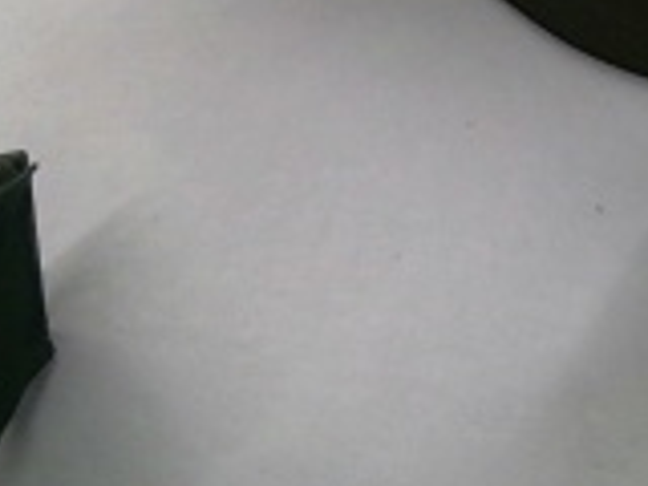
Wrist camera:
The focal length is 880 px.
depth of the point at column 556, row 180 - 11 cm.
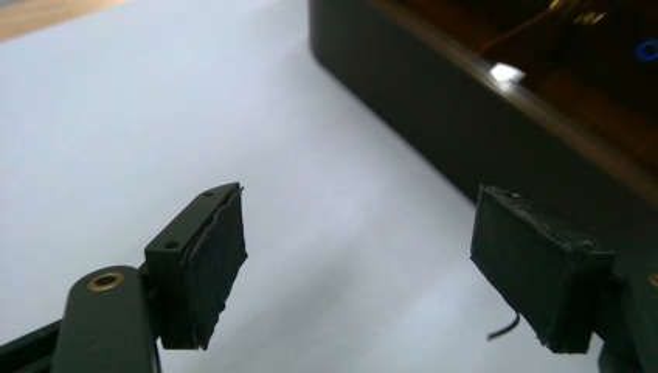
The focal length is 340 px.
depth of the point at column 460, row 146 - 16 cm.
